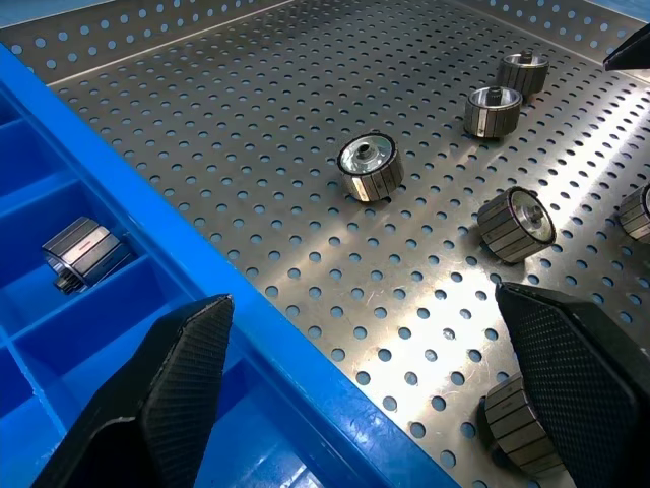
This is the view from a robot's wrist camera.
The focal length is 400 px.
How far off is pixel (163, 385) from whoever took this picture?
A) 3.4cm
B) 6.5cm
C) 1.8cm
B) 6.5cm
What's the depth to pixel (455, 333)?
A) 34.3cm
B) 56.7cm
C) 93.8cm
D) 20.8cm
D) 20.8cm
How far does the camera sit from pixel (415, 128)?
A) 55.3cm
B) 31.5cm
B) 31.5cm
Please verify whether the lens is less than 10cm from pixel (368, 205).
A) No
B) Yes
A) No
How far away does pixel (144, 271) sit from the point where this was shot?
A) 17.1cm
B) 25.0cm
A) 17.1cm
